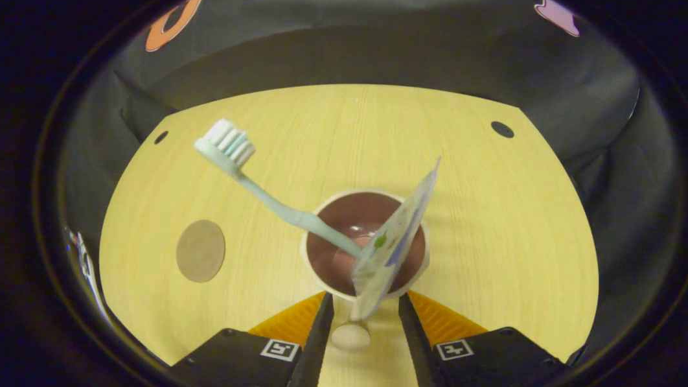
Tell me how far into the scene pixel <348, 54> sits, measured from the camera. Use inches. 12.9 in
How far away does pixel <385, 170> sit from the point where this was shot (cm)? 25.7 cm
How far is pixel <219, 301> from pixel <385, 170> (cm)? 27.7 cm
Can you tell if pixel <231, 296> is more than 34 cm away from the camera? no
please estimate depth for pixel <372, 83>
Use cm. 39.0 cm
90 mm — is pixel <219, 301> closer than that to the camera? no
